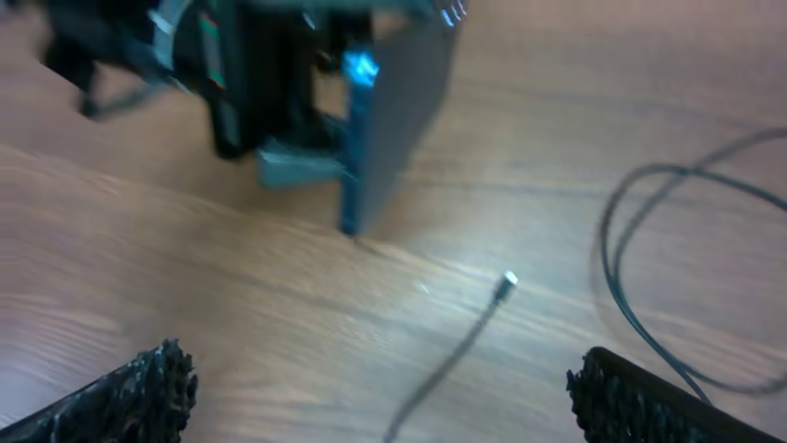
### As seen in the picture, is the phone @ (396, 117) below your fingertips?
No

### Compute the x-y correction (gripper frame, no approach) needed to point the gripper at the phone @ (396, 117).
Right by 0.002 m and up by 0.042 m

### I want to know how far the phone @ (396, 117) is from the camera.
Around 0.162 m

